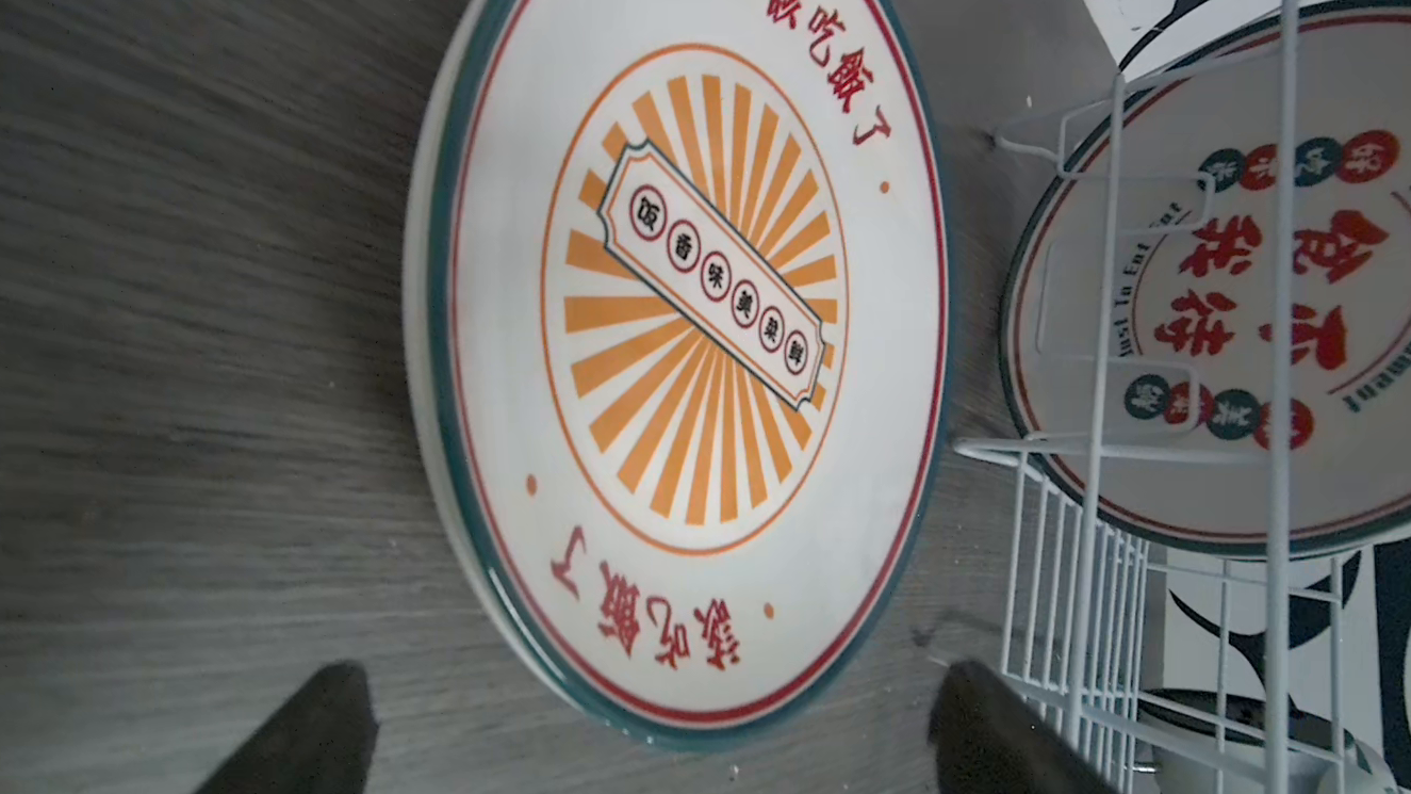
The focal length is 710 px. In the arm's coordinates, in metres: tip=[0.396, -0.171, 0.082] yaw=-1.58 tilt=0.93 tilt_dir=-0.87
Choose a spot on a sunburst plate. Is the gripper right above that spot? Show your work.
Sunburst plate: pixel (691, 298)
Where the gripper would land: (639, 708)
Error right in the image ≈ 0.068 m
Error up in the image ≈ 0.059 m
Image right, in the arm's axes = (cos(yaw), sin(yaw)) = (cos(-1.58), sin(-1.58)) = (-0.009, -1.000)
Image up, in the arm's axes = (-sin(yaw), cos(yaw)) = (1.000, -0.009)
Move = error right × image right + error up × image up = 0.068 × (-0.009, -1.000) + 0.059 × (1.000, -0.009) = (0.058, -0.069) m
Goal = tip + move = (0.396, -0.171) + (0.058, -0.069) = (0.454, -0.240) m
Length of the move = √(0.058² + (-0.069)²) = 0.090 m
Lined up (within 0.02 m)? 0.090 ≥ 0.02, so no
